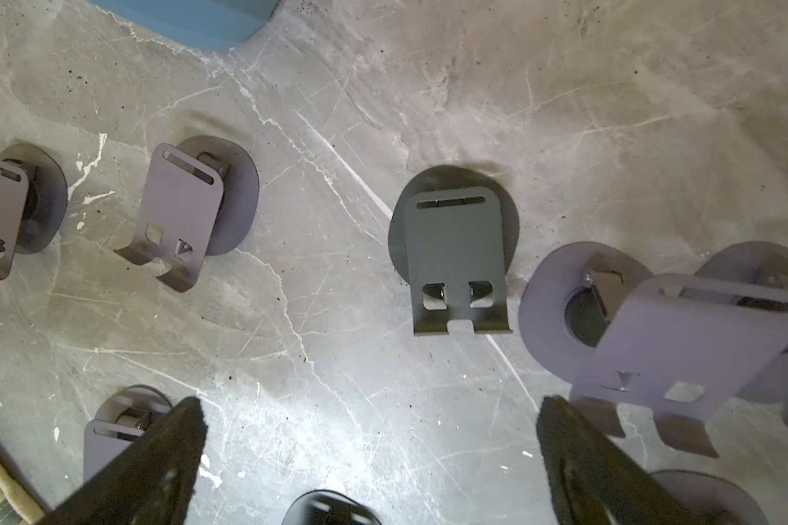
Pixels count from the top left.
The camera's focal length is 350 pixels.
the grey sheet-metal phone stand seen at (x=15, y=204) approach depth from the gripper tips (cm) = 17.9
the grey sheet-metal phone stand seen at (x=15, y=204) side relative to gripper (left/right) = left
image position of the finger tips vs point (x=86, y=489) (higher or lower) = higher
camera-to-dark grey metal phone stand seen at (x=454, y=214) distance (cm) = 21.8
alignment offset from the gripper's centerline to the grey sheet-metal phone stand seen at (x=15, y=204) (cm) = 27.4 left, then 2.1 down
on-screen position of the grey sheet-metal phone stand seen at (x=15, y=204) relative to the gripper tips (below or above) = above
